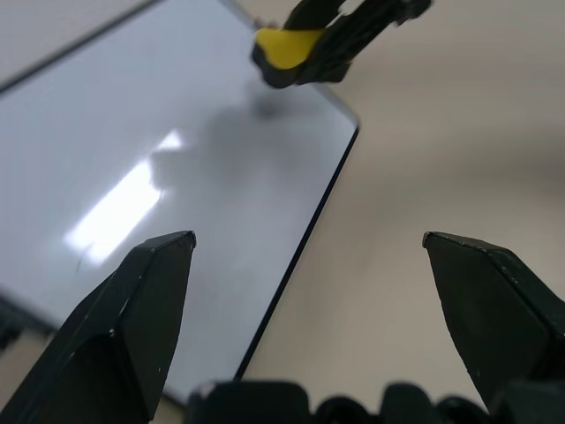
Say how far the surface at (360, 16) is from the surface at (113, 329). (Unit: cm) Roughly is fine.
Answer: 20 cm
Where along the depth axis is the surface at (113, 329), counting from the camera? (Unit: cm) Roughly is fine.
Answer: 6 cm
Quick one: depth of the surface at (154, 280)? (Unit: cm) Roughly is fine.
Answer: 7 cm
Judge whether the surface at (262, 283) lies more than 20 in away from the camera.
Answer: No
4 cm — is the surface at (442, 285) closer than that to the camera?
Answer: No
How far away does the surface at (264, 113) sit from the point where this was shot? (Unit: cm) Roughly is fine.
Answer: 28 cm
